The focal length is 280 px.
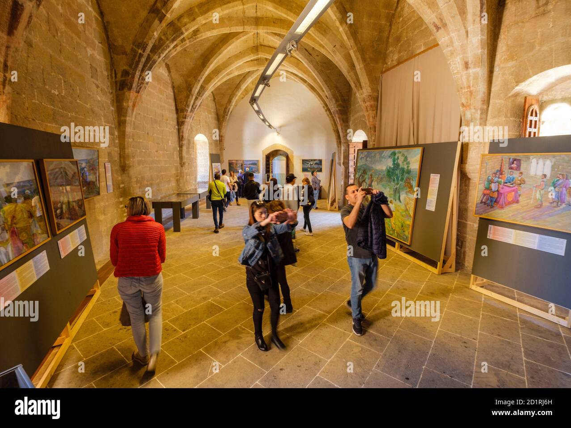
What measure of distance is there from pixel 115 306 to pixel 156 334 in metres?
1.61

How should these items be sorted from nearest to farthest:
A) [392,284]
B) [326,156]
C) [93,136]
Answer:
[392,284] < [93,136] < [326,156]

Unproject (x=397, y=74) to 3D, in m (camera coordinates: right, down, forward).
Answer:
(2.69, -3.37, 6.69)

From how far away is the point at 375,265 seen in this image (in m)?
3.02

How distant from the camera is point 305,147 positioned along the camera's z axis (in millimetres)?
14845

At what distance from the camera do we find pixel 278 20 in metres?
8.36

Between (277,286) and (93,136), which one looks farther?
(93,136)

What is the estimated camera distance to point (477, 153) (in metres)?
4.71

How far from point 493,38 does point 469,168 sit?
2.02m

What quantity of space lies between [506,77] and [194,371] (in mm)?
5804

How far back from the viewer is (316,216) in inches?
401

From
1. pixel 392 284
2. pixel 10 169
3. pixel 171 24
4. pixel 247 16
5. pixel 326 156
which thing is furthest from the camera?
pixel 326 156

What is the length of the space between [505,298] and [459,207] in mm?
1851

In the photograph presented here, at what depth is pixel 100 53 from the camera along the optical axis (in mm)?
5741

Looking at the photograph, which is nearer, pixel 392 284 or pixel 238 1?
pixel 392 284

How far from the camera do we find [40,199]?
2.62 metres

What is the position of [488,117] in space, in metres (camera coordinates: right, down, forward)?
(3.34, -1.58, 4.56)

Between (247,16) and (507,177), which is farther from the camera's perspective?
(247,16)

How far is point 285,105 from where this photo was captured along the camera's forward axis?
1475cm

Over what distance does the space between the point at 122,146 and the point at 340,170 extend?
8455mm

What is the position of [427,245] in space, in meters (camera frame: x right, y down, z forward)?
(2.58, 0.57, 5.03)

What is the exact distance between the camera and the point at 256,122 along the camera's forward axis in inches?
603

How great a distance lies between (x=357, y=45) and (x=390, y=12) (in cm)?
97
